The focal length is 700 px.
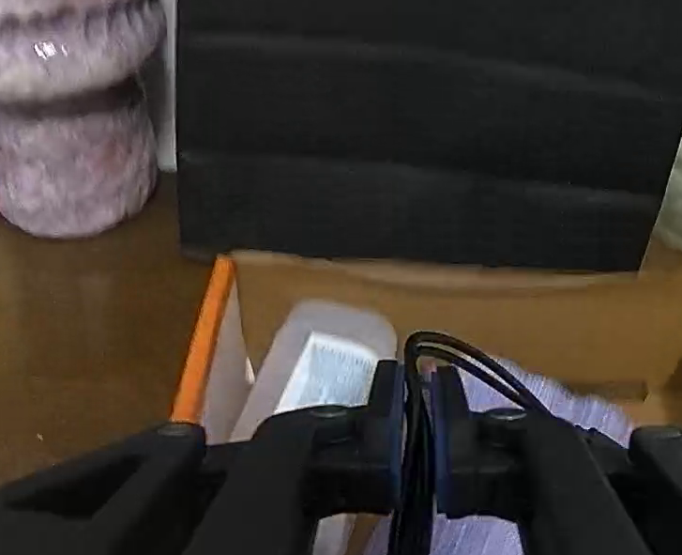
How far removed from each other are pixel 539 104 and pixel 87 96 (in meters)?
0.23

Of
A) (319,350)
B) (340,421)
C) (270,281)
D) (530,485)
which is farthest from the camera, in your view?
(270,281)

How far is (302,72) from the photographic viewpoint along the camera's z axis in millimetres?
320

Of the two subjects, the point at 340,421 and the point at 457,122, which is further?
the point at 457,122

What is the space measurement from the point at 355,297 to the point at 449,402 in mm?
151

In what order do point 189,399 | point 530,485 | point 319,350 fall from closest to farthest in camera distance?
point 530,485
point 189,399
point 319,350

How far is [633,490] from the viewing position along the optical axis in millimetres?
87

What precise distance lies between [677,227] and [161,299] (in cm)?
31.3

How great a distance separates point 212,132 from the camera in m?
0.34

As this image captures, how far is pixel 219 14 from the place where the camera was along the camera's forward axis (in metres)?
0.31

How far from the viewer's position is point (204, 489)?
0.09m

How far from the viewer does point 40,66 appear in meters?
0.31

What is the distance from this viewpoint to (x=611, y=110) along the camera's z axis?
30.8 centimetres

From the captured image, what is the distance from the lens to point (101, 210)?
0.39 meters

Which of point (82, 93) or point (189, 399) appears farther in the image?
point (82, 93)

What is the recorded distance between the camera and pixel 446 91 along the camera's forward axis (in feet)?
1.05

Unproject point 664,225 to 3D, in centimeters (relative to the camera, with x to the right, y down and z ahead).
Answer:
(20.7, -3.1, 41.5)

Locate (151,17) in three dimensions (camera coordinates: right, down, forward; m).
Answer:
(-0.104, -0.136, 0.347)

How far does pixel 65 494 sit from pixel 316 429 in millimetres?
38

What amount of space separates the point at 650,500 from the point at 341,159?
0.28 metres

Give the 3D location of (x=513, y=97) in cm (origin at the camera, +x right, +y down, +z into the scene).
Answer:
(8.1, -8.4, 31.5)

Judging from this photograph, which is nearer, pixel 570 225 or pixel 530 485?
pixel 530 485
